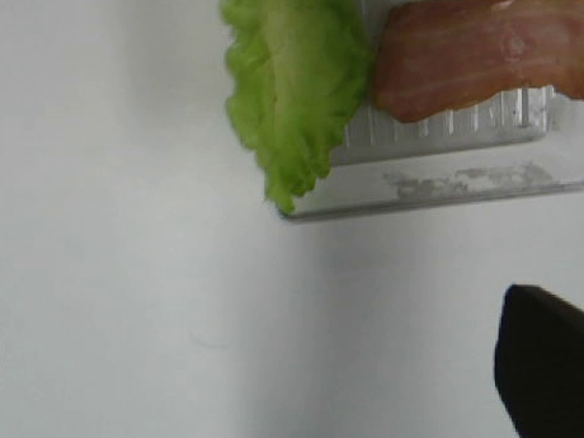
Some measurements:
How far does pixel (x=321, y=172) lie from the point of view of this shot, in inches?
Estimated at 10.0 in.

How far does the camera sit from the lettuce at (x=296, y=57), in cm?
24.5 cm from the camera.

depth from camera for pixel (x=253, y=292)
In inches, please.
About 11.7 in.

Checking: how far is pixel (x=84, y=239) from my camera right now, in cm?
28.6 cm or so.

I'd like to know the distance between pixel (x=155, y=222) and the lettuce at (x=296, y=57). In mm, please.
Just about 101 mm.

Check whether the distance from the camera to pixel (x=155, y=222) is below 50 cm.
yes

